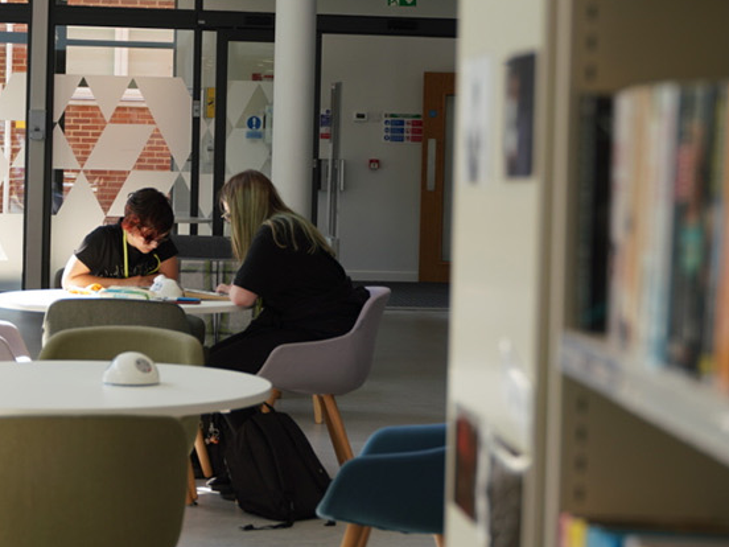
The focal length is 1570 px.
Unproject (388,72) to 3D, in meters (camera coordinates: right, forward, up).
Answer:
(0.25, 16.10, 2.06)

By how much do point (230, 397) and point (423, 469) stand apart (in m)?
0.50

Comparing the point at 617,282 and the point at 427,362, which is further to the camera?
the point at 427,362

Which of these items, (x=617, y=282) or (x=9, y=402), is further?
(x=9, y=402)

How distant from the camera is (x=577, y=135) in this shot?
1617mm

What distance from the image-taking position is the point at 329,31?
619 inches

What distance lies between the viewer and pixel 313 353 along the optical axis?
6223 mm

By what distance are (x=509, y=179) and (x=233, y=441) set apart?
4.29m

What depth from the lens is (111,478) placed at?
316 cm

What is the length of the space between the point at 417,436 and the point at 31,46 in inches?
403

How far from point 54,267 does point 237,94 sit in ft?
7.57

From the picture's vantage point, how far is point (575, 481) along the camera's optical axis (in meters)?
1.70

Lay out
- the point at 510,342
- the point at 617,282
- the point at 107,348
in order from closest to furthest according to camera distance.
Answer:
the point at 617,282 → the point at 510,342 → the point at 107,348

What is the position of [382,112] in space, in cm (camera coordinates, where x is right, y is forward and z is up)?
(18, 1617, 165)

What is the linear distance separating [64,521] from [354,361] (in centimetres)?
323

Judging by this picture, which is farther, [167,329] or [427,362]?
[427,362]

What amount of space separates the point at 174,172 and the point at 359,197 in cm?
305

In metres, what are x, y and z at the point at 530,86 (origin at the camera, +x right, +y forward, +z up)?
(0.18, 1.74, 0.21)

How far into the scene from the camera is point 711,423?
3.93ft

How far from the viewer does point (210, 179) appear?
1431cm

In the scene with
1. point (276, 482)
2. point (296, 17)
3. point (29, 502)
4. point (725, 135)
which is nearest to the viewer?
point (725, 135)

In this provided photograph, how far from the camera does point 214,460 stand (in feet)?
21.0

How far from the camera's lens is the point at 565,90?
1.62 metres
